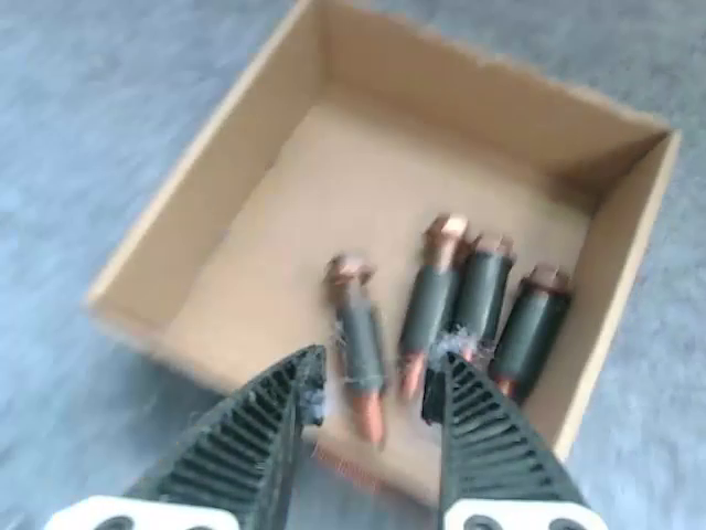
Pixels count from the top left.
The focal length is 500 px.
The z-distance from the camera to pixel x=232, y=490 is 8 centimeters.
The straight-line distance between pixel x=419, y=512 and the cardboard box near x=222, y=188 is 14 centimeters.
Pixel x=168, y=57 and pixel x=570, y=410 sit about 24 centimeters from each other.
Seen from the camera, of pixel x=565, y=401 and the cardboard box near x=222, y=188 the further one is the cardboard box near x=222, y=188.
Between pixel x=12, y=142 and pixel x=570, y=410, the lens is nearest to pixel x=570, y=410.
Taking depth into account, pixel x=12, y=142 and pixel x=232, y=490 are 23 centimeters apart.
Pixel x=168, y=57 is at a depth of 25 centimeters.
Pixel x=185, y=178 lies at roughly 17 centimeters from the camera.
